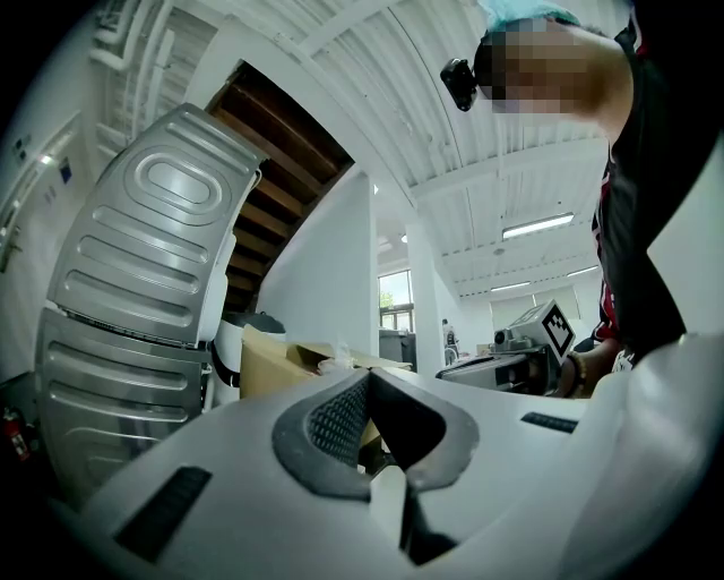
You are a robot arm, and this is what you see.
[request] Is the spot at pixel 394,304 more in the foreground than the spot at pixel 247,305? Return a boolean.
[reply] false
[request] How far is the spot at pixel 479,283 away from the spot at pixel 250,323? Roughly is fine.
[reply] In the real scene, the spot at pixel 479,283 and the spot at pixel 250,323 are separated by 5.2 m, point to point.
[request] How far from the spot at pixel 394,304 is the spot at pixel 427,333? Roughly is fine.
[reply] A straight line from the spot at pixel 427,333 to the spot at pixel 394,304 would be 2.9 m long.
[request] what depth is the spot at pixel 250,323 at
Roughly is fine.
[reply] Seen from the camera, the spot at pixel 250,323 lies at a depth of 1.1 m.
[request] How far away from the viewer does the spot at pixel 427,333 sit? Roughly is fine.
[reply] The distance from the camera to the spot at pixel 427,333 is 1.6 m.
